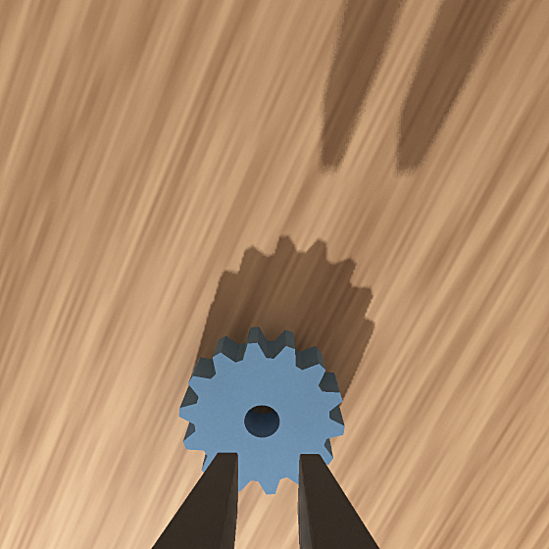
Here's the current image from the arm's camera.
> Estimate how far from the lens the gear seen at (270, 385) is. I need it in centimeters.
Along the camera's viewing axis, the gear seen at (270, 385) is 13.7 centimeters out.
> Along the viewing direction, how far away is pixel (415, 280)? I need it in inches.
From the viewpoint of this photo, pixel (415, 280) is 5.7 inches away.
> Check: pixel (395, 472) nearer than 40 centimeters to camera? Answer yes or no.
yes
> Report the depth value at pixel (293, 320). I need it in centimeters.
From where the picture was taken, pixel (293, 320) is about 14.7 centimeters away.
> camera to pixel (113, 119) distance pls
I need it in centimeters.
The range from the camera to pixel (113, 119) is 13.5 centimeters.
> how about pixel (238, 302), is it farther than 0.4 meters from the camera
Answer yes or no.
no
